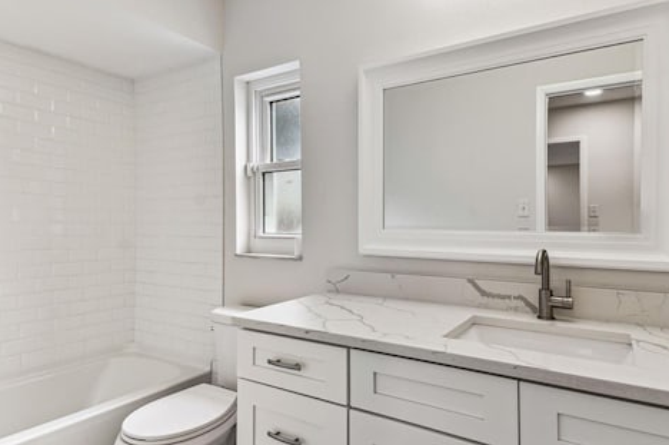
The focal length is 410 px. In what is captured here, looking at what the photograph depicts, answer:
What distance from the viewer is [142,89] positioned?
2.70 m

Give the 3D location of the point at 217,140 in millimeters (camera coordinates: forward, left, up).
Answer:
(2357, 646, 458)

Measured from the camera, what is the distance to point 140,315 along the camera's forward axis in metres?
2.70

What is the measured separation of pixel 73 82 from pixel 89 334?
1454 mm

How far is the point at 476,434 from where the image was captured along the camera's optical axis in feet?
3.08

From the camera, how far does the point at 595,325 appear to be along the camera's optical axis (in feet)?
3.93

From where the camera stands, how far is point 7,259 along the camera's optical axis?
7.18 ft

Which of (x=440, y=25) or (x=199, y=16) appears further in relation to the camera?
(x=199, y=16)

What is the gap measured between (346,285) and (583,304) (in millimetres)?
913

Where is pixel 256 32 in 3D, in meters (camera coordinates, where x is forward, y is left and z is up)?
(2.15, 0.39, 0.98)

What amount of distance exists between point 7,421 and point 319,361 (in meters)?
1.88

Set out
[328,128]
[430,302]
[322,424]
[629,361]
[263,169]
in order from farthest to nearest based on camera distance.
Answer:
[263,169]
[328,128]
[430,302]
[322,424]
[629,361]

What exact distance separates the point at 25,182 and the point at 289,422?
1.94m

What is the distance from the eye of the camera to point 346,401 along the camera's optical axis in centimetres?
115

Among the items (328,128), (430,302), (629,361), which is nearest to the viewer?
(629,361)

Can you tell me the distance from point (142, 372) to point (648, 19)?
9.41 feet

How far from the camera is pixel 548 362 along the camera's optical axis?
0.88 meters

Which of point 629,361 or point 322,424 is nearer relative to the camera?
point 629,361

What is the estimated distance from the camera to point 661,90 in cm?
115

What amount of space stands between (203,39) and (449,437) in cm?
214

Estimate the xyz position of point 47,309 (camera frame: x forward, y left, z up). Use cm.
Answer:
(233, 154, -47)

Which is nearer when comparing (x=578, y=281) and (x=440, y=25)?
(x=578, y=281)

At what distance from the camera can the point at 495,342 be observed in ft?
4.29
